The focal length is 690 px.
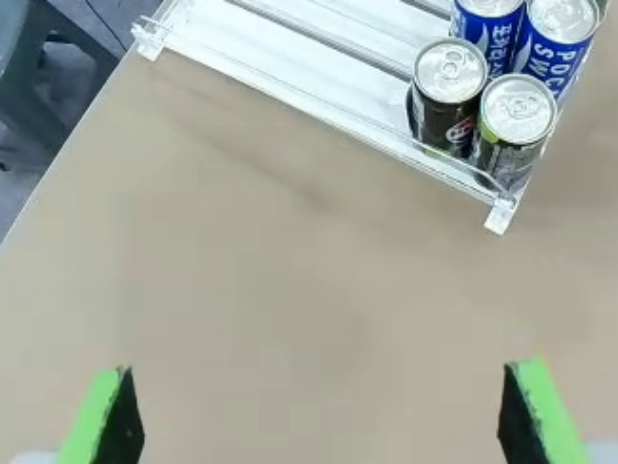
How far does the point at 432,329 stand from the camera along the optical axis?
0.535 metres

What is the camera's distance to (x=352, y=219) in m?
0.566

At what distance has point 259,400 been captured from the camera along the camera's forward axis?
1.777 feet

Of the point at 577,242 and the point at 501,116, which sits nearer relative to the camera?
the point at 501,116

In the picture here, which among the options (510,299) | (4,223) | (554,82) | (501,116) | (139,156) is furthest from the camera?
(4,223)

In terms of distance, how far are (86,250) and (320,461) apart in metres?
0.274

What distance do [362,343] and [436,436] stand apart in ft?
0.313

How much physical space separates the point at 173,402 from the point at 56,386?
11.2 centimetres

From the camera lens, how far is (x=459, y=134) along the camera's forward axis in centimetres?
49.9

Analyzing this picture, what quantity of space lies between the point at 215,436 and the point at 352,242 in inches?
7.69

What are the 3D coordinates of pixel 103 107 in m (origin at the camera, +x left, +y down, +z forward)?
(0.196, -0.116, 0.624)

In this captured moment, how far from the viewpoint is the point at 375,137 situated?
1.864 ft

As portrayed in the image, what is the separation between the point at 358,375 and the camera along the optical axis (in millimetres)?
536

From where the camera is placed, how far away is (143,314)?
57.1 cm

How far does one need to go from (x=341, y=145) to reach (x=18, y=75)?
37.22 inches

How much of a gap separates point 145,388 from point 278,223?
18.0cm

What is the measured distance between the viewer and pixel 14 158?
159.7 cm

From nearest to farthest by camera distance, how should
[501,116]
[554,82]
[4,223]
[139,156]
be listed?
[501,116], [554,82], [139,156], [4,223]

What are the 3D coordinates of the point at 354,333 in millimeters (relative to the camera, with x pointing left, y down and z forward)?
(-36, 82, 544)

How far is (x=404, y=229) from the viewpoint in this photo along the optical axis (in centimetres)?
55.8

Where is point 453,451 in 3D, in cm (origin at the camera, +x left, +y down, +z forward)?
(-11.2, 17.4, 51.1)

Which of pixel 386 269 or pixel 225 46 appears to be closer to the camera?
pixel 386 269

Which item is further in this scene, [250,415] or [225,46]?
[225,46]
